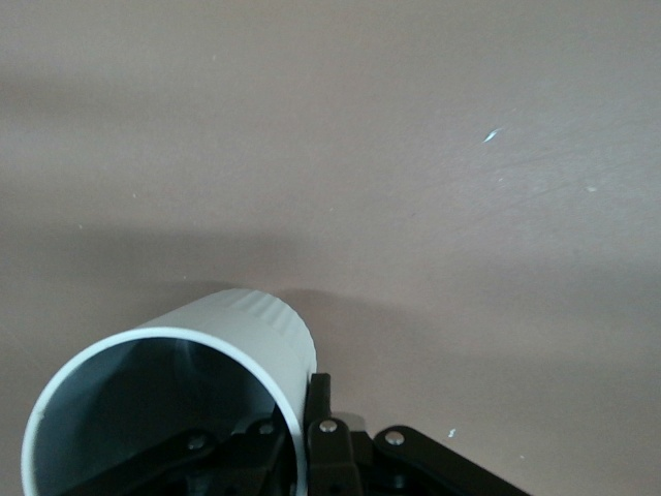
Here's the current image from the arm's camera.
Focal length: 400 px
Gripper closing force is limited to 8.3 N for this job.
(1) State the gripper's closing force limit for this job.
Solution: 8.3 N
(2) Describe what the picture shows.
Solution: A black gripper has one finger inside a white, hollow, cup-like object and another outside it, against a plain brownish-grey surface with a few small marks.
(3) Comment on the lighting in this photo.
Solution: The lighting is dim and uneven, with soft shadows on the surface.
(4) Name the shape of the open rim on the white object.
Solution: Round, like a ring
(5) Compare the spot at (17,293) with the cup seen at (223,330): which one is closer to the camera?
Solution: The cup seen at (223,330)
